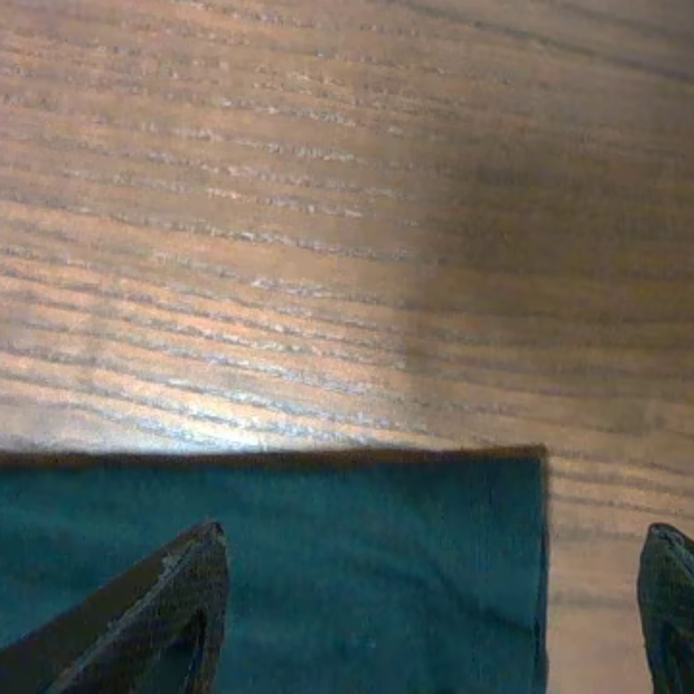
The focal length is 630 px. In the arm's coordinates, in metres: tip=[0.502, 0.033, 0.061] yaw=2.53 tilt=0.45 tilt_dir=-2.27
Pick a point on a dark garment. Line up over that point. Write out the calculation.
Dark garment: pixel (388, 550)
Spot straight below the gripper: (421, 481)
Gap right in the image ~ -0.009 m
Gap up in the image ~ -0.019 m
Image right, in the arm's axes = (cos(yaw), sin(yaw)) = (cos(2.53), sin(2.53)) = (-0.819, 0.574)
Image up, in the arm's axes = (-sin(yaw), cos(yaw)) = (-0.574, -0.819)
Move = gap right * image right + gap up * image up = -0.009 * (-0.819, 0.574) + (-0.019) * (-0.574, -0.819) = (0.018, 0.010) m
Target = tip + move = (0.502, 0.033) + (0.018, 0.010) = (0.520, 0.043) m
Distance to move = sqrt(0.018**2 + 0.010**2) = 0.021 m
Lined up to begin with (within 0.02 m)? 0.021 >= 0.02, so no
